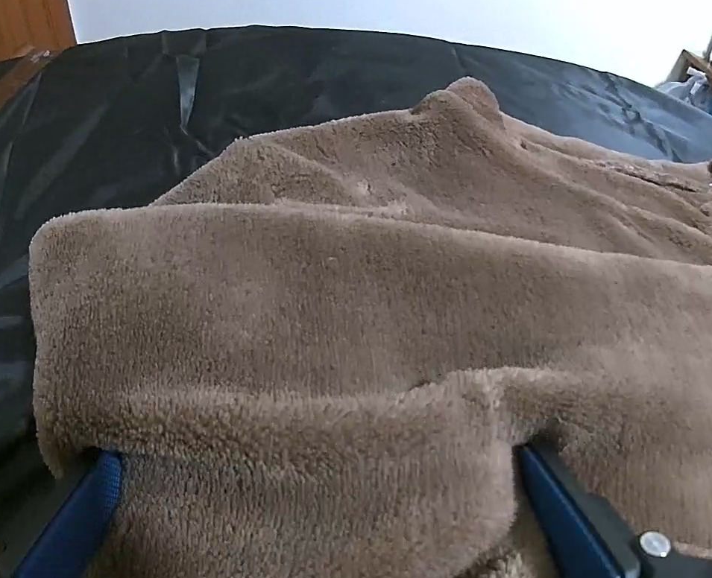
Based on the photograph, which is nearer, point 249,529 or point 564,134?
point 249,529

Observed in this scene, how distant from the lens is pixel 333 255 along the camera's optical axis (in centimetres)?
13.0

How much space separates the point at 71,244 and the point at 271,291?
0.064 metres

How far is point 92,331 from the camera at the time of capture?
0.101 metres

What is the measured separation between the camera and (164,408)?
0.305 feet

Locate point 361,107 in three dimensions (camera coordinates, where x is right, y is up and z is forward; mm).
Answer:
(5, 112, 269)

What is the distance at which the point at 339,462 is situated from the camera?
0.091m

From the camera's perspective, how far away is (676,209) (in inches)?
8.05

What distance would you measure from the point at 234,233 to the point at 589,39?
1.742 meters

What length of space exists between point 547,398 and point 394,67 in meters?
0.286

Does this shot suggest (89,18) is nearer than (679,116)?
No

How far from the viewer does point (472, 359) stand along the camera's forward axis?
0.120m

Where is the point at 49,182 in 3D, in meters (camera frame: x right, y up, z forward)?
(-0.168, 0.063, 0.210)

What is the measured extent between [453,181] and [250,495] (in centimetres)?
14.2

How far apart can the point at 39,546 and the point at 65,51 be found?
1.543ft

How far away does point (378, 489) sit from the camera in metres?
0.088

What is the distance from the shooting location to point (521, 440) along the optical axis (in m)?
0.103

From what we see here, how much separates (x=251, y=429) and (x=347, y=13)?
1.573 metres

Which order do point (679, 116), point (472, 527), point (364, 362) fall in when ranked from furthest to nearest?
point (679, 116)
point (364, 362)
point (472, 527)

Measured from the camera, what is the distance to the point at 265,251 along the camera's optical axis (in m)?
0.127

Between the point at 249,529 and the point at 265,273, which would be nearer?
the point at 249,529

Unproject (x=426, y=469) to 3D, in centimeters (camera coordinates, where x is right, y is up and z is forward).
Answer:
(1.5, -3.7, 9.0)

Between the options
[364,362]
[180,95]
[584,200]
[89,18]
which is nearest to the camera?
[364,362]
